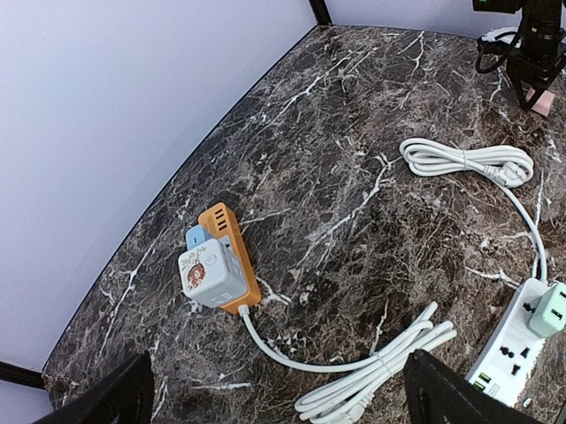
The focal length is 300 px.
Query: Would you disagree or agree that, from the camera's view, the orange power strip @ (x=218, y=220) is not on the gripper's left?
Options: agree | disagree
Result: disagree
Query: If a point cloud filter discards everything beyond a cutoff distance, which of the orange power strip @ (x=218, y=220) or the white power strip @ (x=500, y=373) could survive while the other is cut?
Options: the white power strip | the orange power strip
Result: the white power strip
Query: After the white power strip @ (x=500, y=373) and the orange power strip @ (x=218, y=220) trade places, the orange power strip @ (x=218, y=220) ends up on which side of where it started in the image, right or left?
Options: right | left
Result: right
Query: For someone standing behind the camera and looking the same way, is the white power strip @ (x=500, y=373) to their right or left?
Options: right | left
Result: right
